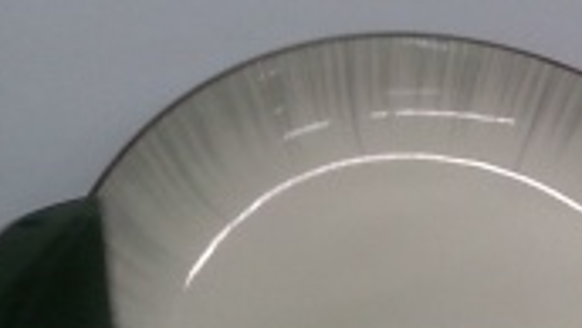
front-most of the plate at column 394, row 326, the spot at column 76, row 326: the spot at column 76, row 326
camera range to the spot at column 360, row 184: 8 inches
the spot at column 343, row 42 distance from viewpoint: 8 inches
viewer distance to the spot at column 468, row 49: 9 inches
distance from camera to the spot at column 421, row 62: 9 inches
